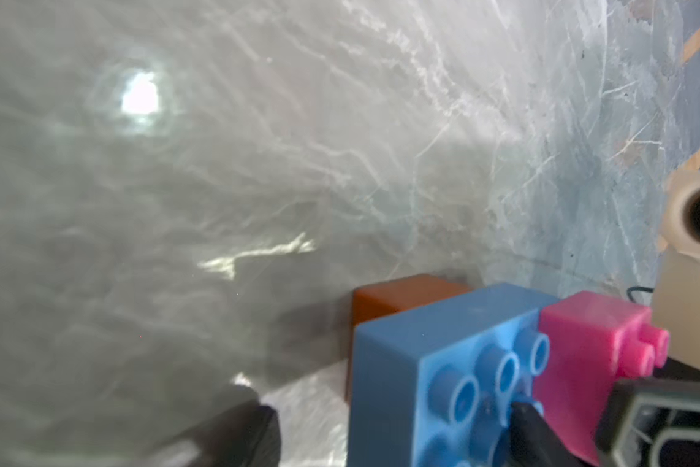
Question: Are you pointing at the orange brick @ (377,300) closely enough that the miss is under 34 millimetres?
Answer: Yes

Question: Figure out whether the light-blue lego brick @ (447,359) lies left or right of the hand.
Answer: Right

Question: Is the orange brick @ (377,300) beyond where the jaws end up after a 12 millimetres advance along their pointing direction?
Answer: Yes

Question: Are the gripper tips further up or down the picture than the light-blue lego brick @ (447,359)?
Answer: Down

